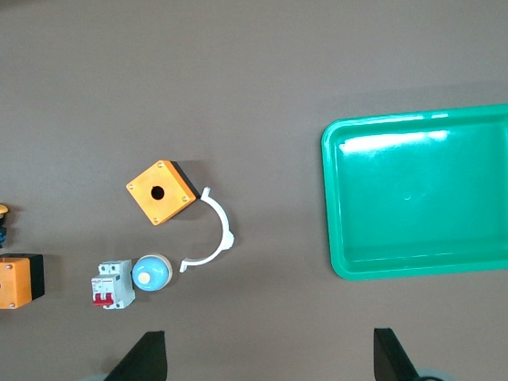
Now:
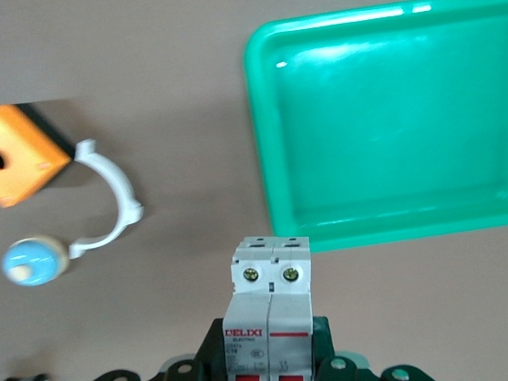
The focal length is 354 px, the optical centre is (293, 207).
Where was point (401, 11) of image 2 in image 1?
[423, 117]
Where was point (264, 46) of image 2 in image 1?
[334, 134]
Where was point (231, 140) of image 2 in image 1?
[304, 194]
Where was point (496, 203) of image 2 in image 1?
[500, 252]
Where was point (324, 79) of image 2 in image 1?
[371, 157]
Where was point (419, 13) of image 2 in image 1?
[435, 118]
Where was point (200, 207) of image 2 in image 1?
[276, 241]
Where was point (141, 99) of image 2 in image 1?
[248, 163]
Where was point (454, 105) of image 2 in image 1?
[462, 178]
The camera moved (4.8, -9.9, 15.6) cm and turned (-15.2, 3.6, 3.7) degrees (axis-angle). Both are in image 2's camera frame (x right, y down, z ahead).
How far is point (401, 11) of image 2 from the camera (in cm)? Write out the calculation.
Same point in image 1: (423, 117)
Lens distortion: small
Corrected for the turn = (423, 117) rotated by (15.2, -3.6, -3.7) degrees = (402, 2)
Parallax in y = 2 − 11 = -9 px, too small to triangulate
Depth ≈ 34.3 cm
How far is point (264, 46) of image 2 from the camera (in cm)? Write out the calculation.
Same point in image 1: (334, 134)
Lens distortion: small
Corrected for the turn = (334, 134) rotated by (15.2, -3.6, -3.7) degrees = (306, 26)
Parallax in x = 306 − 264 = 42 px
Pixels from centre = 306 − 293 = 13 px
Depth = (focal length × move right − pixels from centre × move ahead) ÷ parallax = (354 × 4.8 − 13 × 15.6) ÷ 42 = (1699.2 − 202.8) ÷ 42 = 1496.4 ÷ 42 = 35.6 cm
